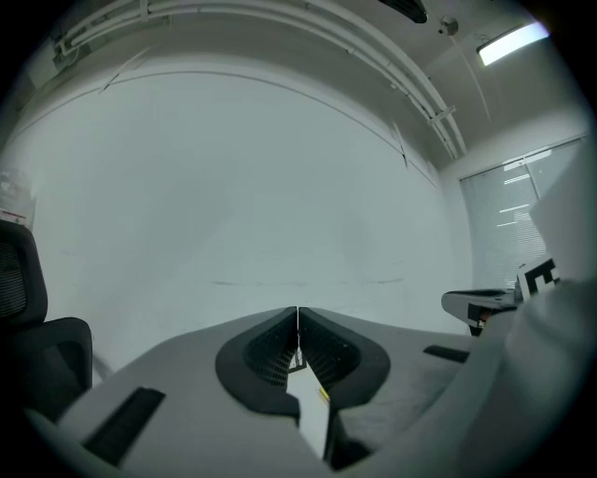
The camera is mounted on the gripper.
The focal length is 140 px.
| point (355, 181) camera range (metres) | 0.689 |
| point (336, 298) camera depth (metres) | 0.545 |
| camera range to point (294, 210) (metres) | 0.531 |
| point (419, 262) depth estimate (metres) | 0.847 |
| point (382, 129) observed depth (metres) | 1.048 |
| point (317, 126) depth estimate (metres) | 0.657 |
| distance between point (419, 262) and point (294, 210) (metres) | 1.008 |
